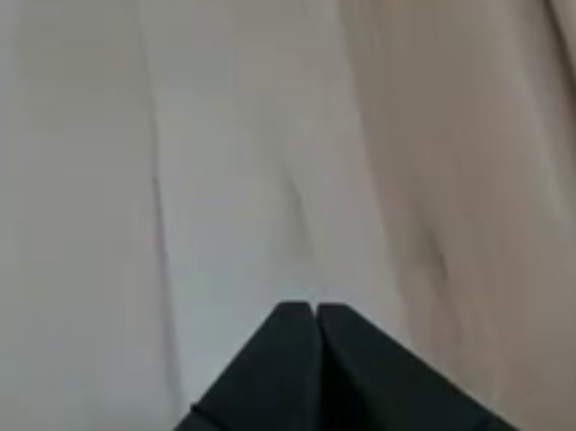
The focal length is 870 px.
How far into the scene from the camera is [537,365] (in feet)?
0.554

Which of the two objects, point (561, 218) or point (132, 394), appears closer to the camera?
point (132, 394)

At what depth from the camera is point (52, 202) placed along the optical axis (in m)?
0.150

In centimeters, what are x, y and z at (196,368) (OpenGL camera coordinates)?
(-1.6, -2.6, -14.7)

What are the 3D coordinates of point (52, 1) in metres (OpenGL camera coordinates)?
(-0.046, 0.041, -0.165)

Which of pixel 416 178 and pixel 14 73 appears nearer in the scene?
pixel 14 73

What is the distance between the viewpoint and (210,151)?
0.163 metres

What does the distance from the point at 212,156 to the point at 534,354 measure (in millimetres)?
72

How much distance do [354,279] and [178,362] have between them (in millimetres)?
37

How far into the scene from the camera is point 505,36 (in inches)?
7.85

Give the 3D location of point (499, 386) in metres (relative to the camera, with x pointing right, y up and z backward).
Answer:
(0.039, -0.032, -0.164)

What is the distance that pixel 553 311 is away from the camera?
6.88 inches

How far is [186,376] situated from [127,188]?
0.115 feet

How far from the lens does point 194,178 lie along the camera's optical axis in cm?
16.0

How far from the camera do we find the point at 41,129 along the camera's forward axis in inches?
6.06

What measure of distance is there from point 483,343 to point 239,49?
0.243 feet

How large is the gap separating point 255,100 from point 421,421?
0.350 ft

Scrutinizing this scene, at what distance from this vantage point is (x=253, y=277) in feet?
0.514

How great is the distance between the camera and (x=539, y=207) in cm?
18.4
